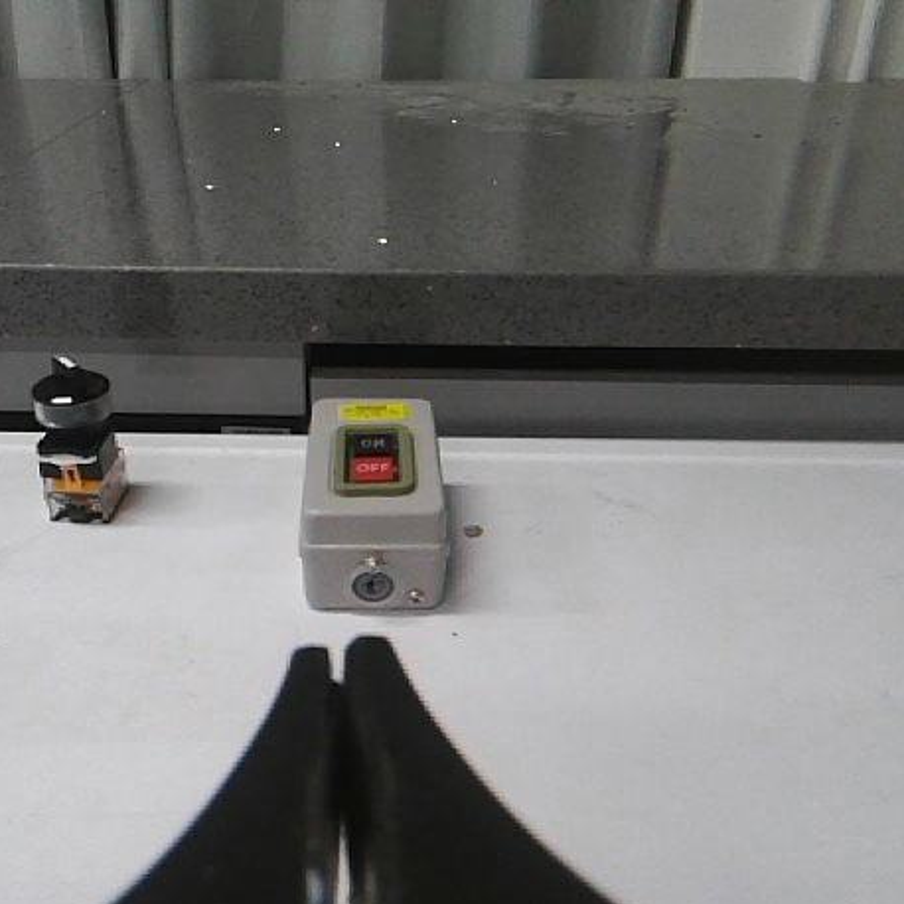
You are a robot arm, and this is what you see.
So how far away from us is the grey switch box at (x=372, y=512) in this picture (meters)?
0.370 m
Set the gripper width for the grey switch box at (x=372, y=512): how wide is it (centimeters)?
5.5 cm
